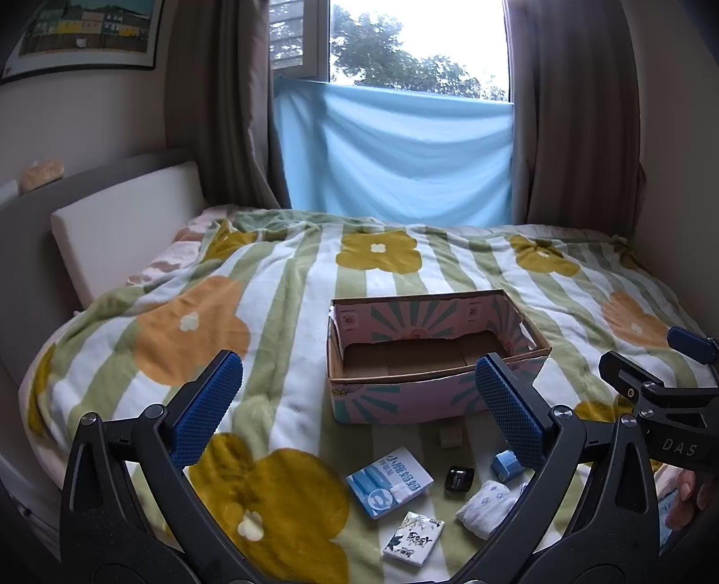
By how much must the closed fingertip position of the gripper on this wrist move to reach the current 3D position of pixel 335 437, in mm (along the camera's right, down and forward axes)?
(-34, 190, 205)

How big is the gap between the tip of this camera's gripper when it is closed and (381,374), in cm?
33.0

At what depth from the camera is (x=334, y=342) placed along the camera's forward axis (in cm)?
40.0

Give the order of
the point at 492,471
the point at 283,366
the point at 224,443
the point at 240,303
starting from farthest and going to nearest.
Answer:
the point at 240,303
the point at 283,366
the point at 224,443
the point at 492,471

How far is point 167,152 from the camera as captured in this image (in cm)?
82.1

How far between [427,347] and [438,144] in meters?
0.961

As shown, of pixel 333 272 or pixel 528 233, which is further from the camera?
pixel 528 233

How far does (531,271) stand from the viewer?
708 millimetres

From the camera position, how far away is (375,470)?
0.273 metres

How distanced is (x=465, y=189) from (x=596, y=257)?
66.3 centimetres

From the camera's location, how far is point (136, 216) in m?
0.621

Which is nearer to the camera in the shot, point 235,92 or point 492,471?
point 492,471

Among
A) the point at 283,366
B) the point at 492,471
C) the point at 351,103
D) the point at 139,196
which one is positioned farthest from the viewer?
the point at 351,103

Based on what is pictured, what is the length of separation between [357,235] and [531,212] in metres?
0.792

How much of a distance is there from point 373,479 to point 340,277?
46.2 cm

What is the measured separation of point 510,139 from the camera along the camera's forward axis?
1033 millimetres

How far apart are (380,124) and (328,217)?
1.631 feet

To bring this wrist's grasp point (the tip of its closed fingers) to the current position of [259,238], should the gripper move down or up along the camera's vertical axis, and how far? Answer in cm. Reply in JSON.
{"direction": "up", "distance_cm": 14.9}

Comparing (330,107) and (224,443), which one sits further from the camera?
(330,107)

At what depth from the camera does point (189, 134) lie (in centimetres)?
92.4

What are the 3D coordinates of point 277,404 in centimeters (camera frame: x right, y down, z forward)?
(-13.0, 20.2, 38.3)

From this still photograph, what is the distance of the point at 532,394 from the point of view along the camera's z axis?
0.074m

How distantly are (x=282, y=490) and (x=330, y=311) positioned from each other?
274mm

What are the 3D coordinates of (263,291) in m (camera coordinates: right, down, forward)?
(-0.209, 0.036, 0.572)

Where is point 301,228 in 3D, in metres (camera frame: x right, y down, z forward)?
(-0.193, -0.153, 0.890)

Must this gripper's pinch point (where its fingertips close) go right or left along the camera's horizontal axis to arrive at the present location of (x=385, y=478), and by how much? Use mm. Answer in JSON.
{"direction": "right", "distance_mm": 30}

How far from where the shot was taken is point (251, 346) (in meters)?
0.472
